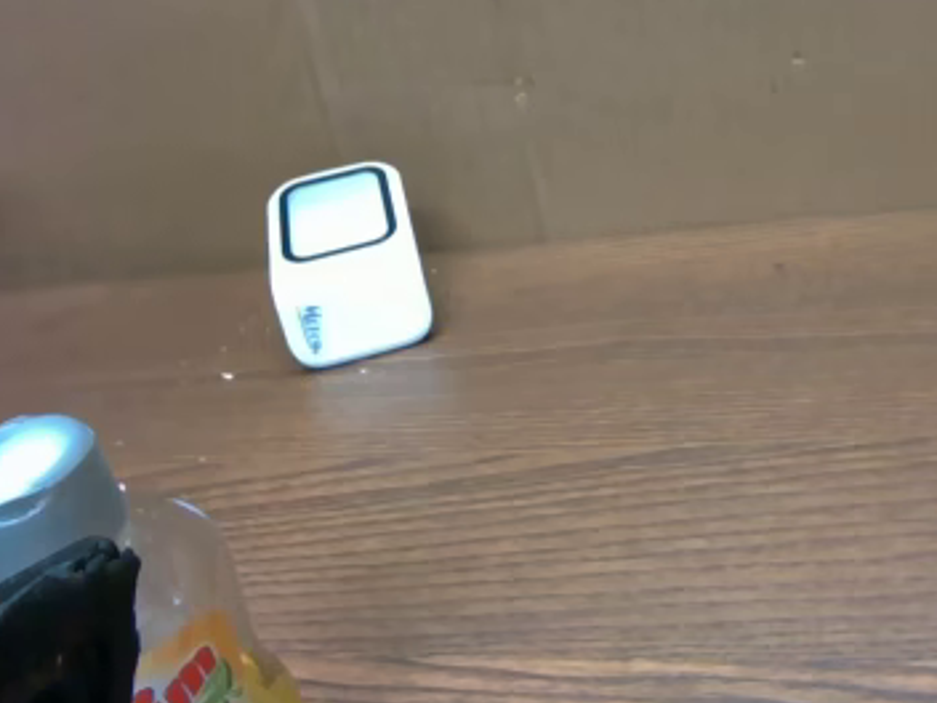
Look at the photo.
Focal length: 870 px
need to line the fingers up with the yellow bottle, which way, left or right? left
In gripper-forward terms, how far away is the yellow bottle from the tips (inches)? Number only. 2.7
